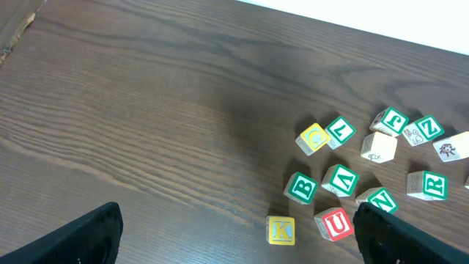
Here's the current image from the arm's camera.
the block near (341, 178) distance along gripper axis = 16.9 cm
forward fingertip travel left to the cube near (427, 183) = 16.9 cm
L/R of the cube near (427, 183) w.r.t. gripper = Right
the block near (341, 178) lateral displacement from the jaws = 13.0 cm right
